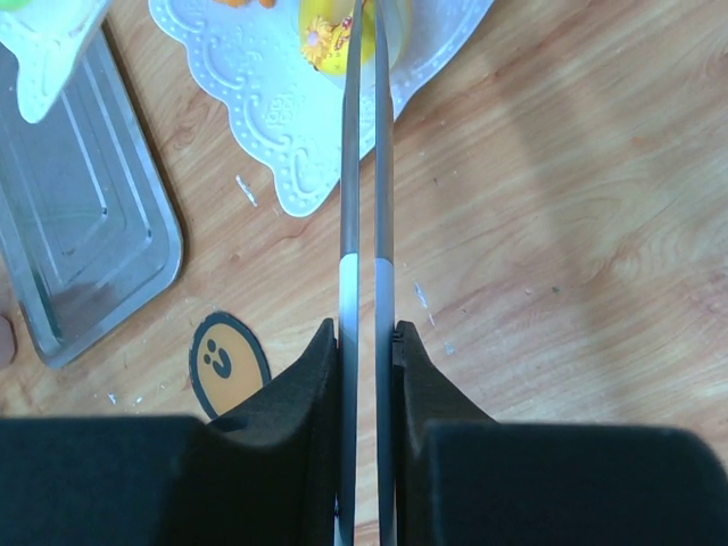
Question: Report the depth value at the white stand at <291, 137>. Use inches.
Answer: 11.4 inches.

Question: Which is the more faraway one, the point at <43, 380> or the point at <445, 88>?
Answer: The point at <43, 380>.

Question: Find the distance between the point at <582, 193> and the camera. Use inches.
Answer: 8.4 inches.

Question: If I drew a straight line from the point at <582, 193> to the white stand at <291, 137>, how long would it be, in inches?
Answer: 6.5 inches.

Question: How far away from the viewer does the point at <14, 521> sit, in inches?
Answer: 1.2 inches.

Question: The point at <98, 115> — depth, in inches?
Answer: 16.1 inches.

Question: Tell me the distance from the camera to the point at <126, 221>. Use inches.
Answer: 16.0 inches.

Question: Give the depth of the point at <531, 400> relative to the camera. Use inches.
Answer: 9.3 inches.

